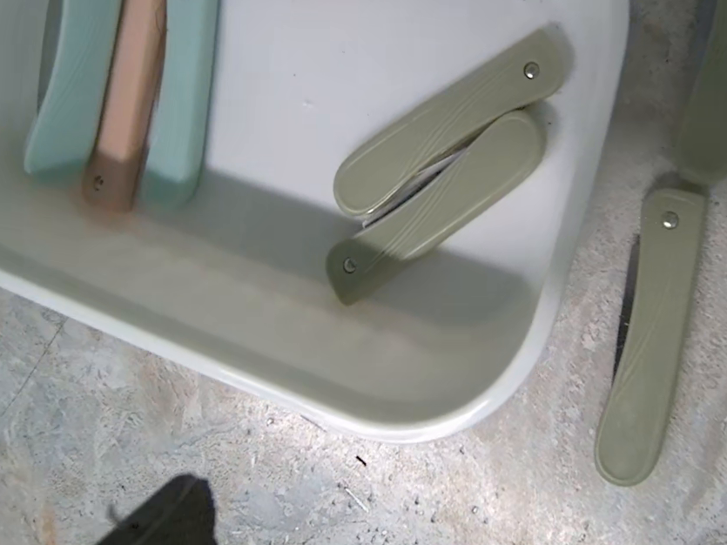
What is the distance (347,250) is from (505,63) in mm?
90

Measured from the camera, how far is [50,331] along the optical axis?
0.306 m

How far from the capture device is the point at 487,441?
232mm

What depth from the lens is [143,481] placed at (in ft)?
0.965

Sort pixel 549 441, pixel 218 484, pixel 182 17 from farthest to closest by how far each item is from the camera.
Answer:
1. pixel 218 484
2. pixel 182 17
3. pixel 549 441

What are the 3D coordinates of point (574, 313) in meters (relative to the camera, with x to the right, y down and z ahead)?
(0.079, 0.014, 0.212)

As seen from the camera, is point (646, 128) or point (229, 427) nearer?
point (646, 128)

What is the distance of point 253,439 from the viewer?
271 mm

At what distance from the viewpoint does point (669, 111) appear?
0.190 metres

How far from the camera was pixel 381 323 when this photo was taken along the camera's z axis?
0.773ft

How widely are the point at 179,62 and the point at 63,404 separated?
6.03 inches

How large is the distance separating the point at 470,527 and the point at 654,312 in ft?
0.344

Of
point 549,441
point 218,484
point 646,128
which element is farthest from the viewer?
point 218,484

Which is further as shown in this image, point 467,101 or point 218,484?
point 218,484

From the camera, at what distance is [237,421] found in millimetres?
273

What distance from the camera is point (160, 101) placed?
26.3 cm

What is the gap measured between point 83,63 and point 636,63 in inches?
8.98

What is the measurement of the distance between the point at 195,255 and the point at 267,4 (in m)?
0.100

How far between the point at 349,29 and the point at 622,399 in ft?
0.552

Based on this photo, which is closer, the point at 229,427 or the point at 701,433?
the point at 701,433

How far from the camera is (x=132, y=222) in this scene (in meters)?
0.271

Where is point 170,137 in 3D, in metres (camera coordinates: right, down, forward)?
(-0.079, -0.055, 0.263)

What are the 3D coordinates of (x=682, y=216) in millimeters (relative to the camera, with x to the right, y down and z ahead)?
(111, -17, 188)
